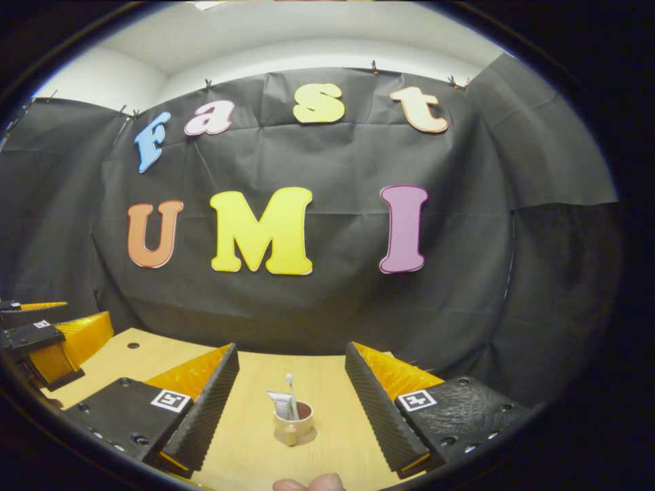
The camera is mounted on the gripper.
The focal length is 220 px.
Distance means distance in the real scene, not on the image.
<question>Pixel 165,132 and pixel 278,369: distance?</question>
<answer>1.130 meters</answer>
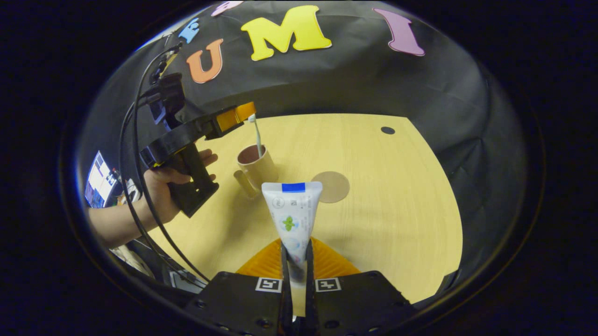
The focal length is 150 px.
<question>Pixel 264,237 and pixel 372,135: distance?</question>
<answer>0.470 meters</answer>
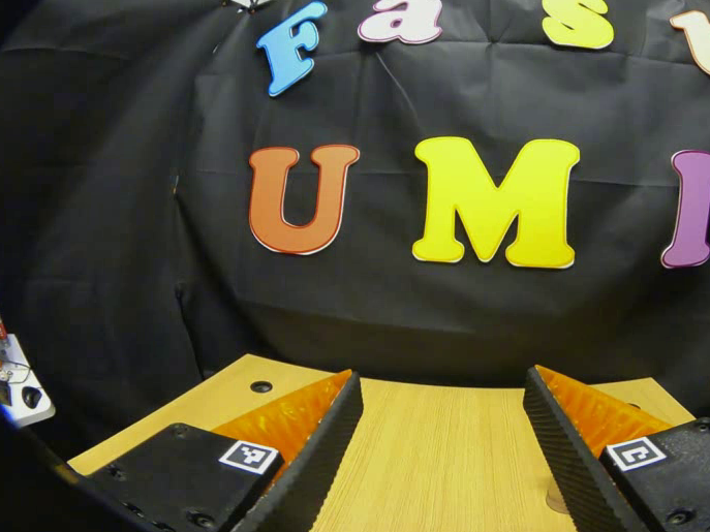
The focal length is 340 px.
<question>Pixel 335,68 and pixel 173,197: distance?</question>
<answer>0.404 meters</answer>
